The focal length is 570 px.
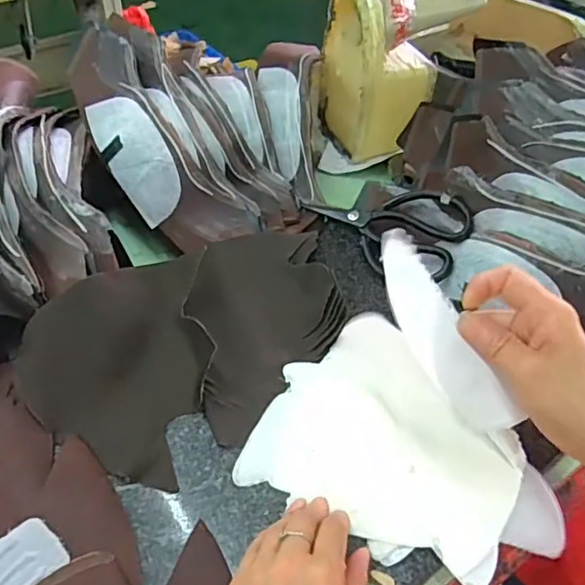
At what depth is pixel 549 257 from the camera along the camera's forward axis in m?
0.481

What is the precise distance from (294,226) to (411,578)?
1.133ft

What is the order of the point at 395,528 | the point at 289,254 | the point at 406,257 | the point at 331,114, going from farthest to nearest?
the point at 331,114 → the point at 289,254 → the point at 395,528 → the point at 406,257

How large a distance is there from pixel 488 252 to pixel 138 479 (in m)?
0.348

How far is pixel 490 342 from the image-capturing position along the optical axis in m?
0.347

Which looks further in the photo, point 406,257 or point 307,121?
point 307,121

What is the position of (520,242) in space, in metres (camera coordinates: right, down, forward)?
(0.201, -0.044, 0.495)

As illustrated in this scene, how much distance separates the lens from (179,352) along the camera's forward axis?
0.474m

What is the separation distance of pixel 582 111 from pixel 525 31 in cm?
23.2

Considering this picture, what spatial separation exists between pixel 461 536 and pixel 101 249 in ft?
1.167

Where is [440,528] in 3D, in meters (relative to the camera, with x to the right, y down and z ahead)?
(0.100, 0.159, 0.387)

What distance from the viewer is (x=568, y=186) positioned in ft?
1.614

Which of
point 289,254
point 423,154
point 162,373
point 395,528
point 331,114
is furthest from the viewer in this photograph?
point 331,114

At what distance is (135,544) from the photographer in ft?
1.283

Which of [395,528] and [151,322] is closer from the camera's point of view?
[395,528]

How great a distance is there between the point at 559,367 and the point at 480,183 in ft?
0.882

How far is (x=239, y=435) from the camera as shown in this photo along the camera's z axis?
1.445 feet

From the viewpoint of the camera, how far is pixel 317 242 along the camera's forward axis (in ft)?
1.892

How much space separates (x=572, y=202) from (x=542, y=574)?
0.364 metres

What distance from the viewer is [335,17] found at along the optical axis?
2.137ft

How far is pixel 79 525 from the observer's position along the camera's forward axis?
1.297 feet

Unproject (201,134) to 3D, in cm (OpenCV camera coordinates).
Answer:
(-9.5, -16.6, 59.6)

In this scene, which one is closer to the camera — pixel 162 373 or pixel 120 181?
pixel 162 373
